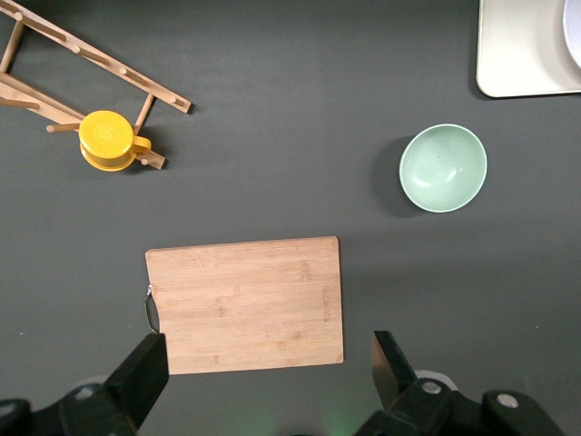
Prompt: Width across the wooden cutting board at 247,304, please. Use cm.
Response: Somewhere near 32.3 cm.

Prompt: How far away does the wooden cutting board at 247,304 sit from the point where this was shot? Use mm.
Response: The camera is 619 mm from the wooden cutting board at 247,304.

